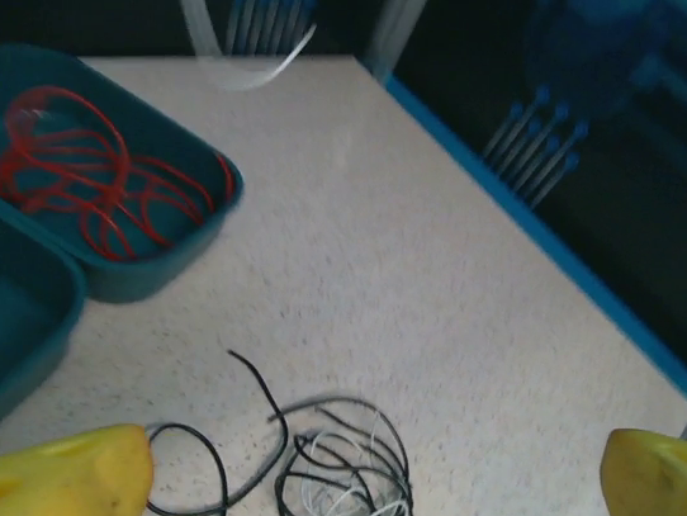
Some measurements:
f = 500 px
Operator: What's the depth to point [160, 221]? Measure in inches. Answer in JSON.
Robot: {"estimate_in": 17.7}
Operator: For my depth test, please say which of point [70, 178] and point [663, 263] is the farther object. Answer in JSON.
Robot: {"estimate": "point [663, 263]"}
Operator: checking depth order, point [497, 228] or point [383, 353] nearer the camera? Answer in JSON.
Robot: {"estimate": "point [383, 353]"}
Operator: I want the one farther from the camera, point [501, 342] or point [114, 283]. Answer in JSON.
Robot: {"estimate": "point [501, 342]"}
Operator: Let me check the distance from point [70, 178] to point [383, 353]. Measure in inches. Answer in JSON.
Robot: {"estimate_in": 12.5}
